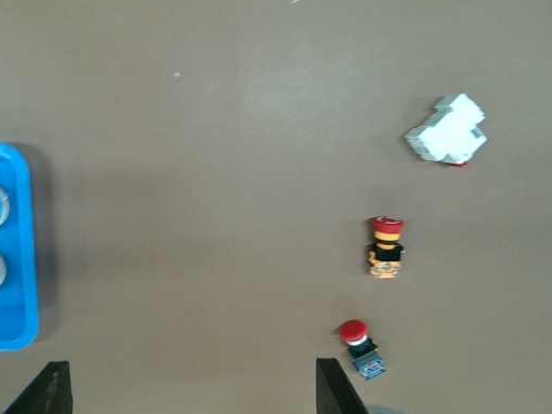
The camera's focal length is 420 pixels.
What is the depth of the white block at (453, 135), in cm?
52.1
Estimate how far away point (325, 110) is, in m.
0.527
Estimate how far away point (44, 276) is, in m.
0.547
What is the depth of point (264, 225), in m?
0.551
